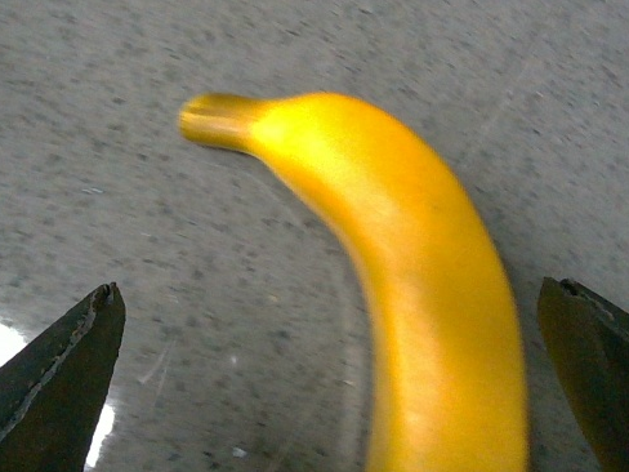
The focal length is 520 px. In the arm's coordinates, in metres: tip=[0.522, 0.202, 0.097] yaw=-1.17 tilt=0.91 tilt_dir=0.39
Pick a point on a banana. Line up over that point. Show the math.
Banana: pixel (402, 250)
Spot straight below the gripper: (293, 326)
Error right in the image ≈ 0.025 m
Error up in the image ≈ 0.015 m
Image right, in the arm's axes = (cos(yaw), sin(yaw)) = (cos(-1.17), sin(-1.17)) = (0.390, -0.921)
Image up, in the arm's axes = (-sin(yaw), cos(yaw)) = (0.921, 0.390)
Move = error right × image right + error up × image up = 0.025 × (0.390, -0.921) + 0.015 × (0.921, 0.390) = (0.024, -0.017) m
New position = tip + move = (0.522, 0.202) + (0.024, -0.017) = (0.546, 0.185) m
Length of the move = √(0.024² + (-0.017)²) = 0.029 m
Already lined up (within 0.02 m)? 0.029 ≥ 0.02, so no
